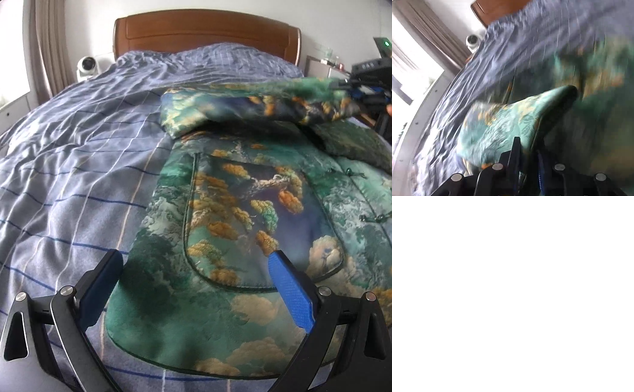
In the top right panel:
* **measured depth of pixel (x=574, y=140):** 17.4 cm
* **pixel (x=486, y=59)-pixel (x=604, y=72) closer to camera:** Pixel (x=604, y=72)
* **camera depth of pixel (x=428, y=181):** 38.8 cm
* **depth reading for pixel (x=623, y=107):** 14.9 cm
* **true distance pixel (x=604, y=72) to pixel (x=428, y=181):** 68.4 cm
* **pixel (x=631, y=117) depth (from camera):** 13.2 cm
